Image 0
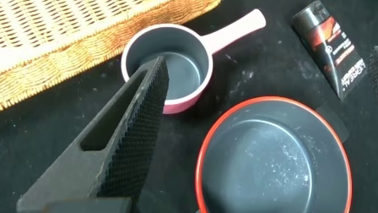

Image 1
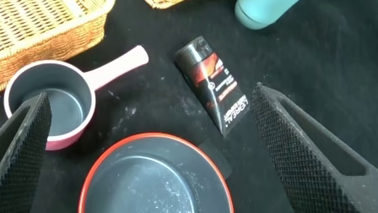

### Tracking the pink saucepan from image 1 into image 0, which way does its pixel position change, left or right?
right

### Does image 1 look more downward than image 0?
no

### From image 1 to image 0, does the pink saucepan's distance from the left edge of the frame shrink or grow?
grow

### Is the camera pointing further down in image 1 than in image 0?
no

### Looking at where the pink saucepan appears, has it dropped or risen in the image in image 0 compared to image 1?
risen

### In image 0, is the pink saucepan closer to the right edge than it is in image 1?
yes

